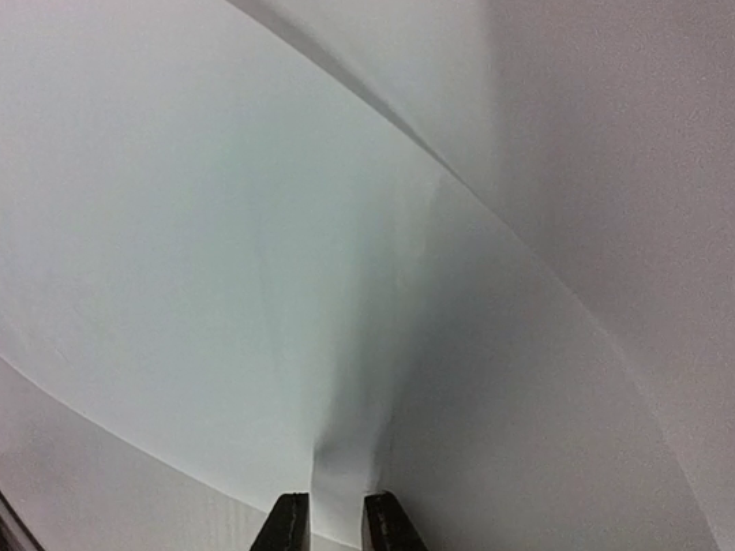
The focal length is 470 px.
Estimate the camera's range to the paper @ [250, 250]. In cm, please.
Estimated at 10.3 cm.

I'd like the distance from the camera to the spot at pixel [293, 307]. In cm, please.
About 9.9 cm from the camera.

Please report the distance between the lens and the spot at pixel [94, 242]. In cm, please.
Estimated at 13.9 cm.

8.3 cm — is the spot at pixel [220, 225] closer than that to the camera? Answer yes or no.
No.

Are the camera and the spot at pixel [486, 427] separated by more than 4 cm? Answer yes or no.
Yes.

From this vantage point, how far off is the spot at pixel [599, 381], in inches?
Somewhere near 2.8 in.

